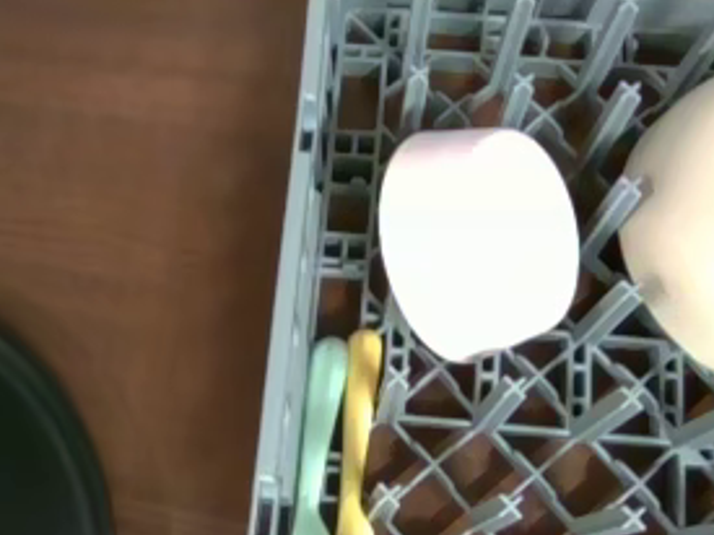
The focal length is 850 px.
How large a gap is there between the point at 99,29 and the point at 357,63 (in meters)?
0.175

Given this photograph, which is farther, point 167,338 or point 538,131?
point 538,131

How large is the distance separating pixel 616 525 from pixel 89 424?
0.284 m

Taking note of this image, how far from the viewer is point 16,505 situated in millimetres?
442

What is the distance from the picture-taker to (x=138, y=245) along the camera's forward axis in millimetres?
506

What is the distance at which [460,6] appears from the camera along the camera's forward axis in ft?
1.810

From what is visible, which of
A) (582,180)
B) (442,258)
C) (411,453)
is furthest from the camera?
(582,180)

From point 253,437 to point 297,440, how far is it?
48mm

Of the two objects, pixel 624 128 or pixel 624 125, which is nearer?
pixel 624 125

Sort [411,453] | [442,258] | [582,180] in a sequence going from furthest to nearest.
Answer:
1. [582,180]
2. [411,453]
3. [442,258]

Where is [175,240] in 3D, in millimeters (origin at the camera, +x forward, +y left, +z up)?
(508, 111, 16)

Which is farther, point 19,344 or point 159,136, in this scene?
point 159,136

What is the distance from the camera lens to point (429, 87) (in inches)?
21.29

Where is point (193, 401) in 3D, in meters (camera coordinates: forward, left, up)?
(0.471, 0.094, -0.076)

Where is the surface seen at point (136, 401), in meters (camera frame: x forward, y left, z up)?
(0.469, 0.126, -0.076)

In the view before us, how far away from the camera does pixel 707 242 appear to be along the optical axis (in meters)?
0.404

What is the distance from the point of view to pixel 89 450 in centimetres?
45.1

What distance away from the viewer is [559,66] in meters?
0.541

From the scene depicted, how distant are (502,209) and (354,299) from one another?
0.122 meters

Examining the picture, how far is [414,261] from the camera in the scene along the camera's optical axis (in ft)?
1.294

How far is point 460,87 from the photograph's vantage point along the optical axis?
0.542 metres

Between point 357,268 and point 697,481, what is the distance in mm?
217

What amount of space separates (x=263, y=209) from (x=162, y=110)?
96 millimetres
